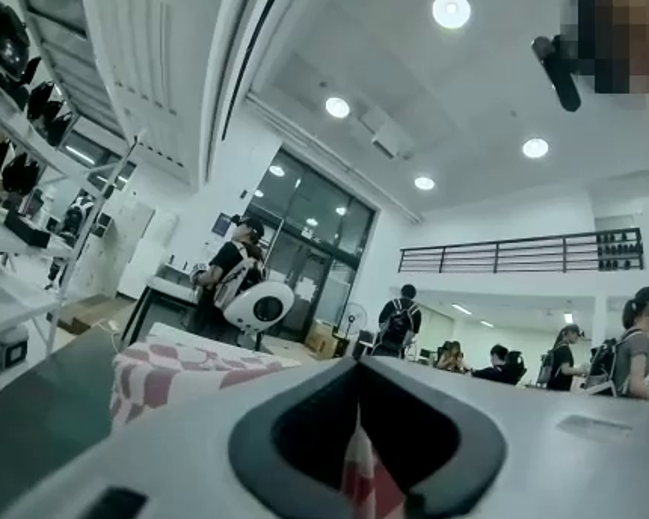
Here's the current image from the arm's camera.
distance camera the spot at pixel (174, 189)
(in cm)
425.7 cm.
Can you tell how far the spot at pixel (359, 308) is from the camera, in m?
6.039 m.
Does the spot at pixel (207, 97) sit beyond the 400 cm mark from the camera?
No.
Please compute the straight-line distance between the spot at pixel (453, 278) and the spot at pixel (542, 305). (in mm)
2257 mm.
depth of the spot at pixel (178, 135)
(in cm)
308.5 cm.
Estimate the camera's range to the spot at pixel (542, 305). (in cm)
368.8 cm.
